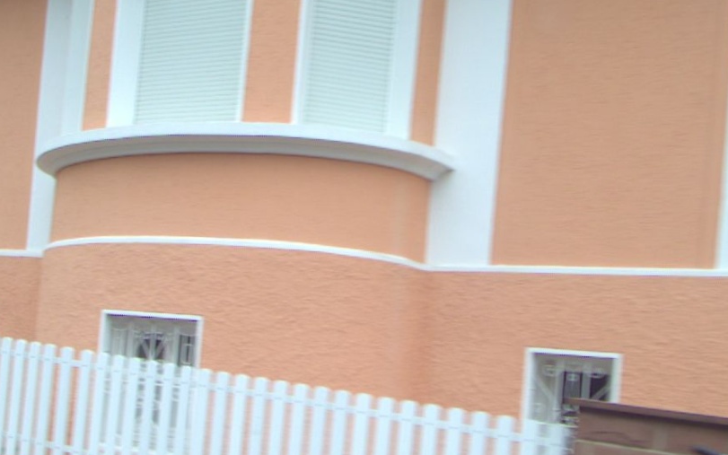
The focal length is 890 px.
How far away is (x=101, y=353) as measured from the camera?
679cm

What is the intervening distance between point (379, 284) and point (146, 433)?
2020 millimetres

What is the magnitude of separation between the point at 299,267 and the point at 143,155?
61.7 inches

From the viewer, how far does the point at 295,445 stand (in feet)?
16.3

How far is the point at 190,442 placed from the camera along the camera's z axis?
5.50m

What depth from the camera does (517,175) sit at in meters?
6.72

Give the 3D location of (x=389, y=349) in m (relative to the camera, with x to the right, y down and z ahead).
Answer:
(0.18, 0.86, 6.48)

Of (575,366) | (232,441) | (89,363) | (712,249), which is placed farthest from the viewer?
(575,366)

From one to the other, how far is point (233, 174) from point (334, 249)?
0.94 metres

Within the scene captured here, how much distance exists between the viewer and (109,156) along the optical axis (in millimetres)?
7117

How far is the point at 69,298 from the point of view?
7147mm

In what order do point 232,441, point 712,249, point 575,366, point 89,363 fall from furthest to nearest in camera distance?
point 575,366, point 712,249, point 89,363, point 232,441

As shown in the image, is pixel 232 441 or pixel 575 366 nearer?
pixel 232 441

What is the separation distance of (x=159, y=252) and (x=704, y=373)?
3946mm

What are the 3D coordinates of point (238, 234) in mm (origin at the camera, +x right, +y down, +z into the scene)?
(-930, 54, 6549)

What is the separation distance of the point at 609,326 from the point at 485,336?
877 mm

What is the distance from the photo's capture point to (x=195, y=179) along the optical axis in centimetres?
674

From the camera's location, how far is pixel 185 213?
6705mm

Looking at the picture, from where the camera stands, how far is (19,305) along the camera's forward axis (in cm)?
847

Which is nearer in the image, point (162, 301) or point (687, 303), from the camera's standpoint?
point (687, 303)

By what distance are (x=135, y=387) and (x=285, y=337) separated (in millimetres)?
1228

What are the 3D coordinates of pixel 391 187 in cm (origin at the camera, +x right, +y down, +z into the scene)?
(20, -27, 665)
